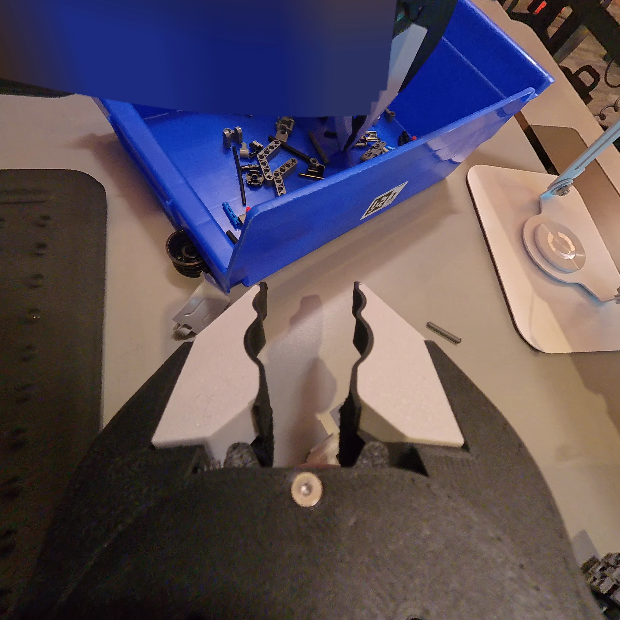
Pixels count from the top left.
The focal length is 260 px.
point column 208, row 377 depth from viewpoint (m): 0.08
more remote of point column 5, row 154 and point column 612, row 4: point column 612, row 4
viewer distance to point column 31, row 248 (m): 0.16
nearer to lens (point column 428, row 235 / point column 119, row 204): point column 119, row 204
